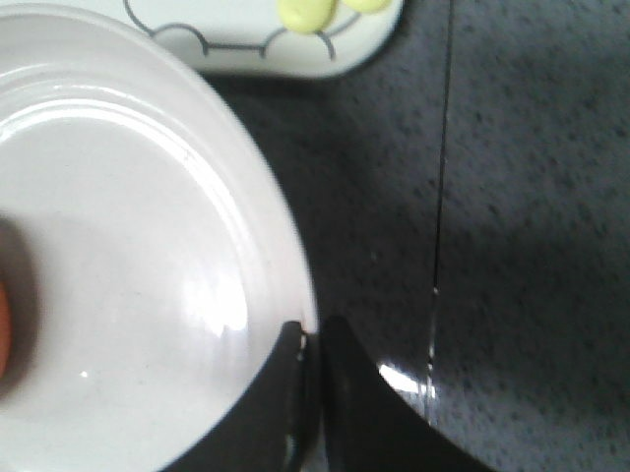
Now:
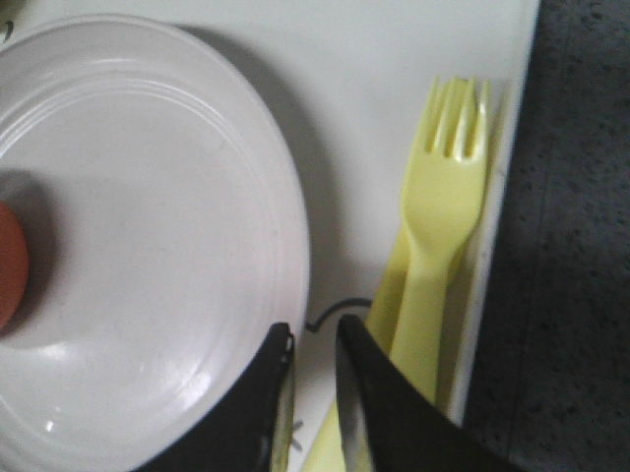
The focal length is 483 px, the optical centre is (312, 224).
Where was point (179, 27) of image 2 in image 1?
out of view
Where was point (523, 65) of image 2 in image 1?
out of view
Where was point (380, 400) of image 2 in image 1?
on the gripper
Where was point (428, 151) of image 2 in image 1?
out of view
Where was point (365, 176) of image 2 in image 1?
out of view
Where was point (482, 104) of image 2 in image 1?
out of view
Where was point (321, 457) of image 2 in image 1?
out of view
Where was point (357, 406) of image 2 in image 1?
on the gripper
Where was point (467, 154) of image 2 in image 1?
out of view
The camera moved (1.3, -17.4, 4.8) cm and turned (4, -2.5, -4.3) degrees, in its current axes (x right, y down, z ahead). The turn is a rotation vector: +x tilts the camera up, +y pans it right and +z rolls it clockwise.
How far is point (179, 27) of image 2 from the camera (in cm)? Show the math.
Match in image 1: out of view, so can't triangulate
Depth ≈ 20.5 cm
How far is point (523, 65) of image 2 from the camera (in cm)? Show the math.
Match in image 1: out of view, so can't triangulate
Depth ≈ 15.3 cm
